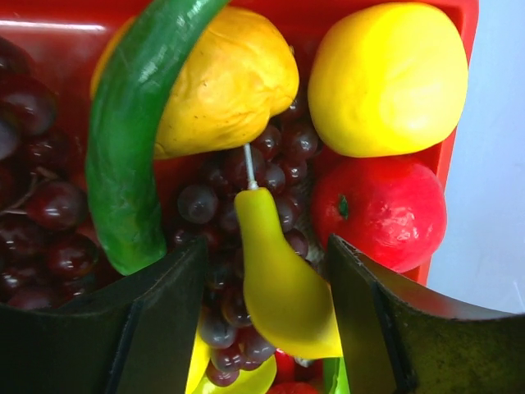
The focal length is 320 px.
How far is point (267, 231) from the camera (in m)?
0.13
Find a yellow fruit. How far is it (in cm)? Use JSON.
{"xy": [387, 85], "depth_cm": 14.0}
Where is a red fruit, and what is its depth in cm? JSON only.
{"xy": [381, 203], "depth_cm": 16.5}
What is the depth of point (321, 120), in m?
0.16
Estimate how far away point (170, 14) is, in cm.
8.8
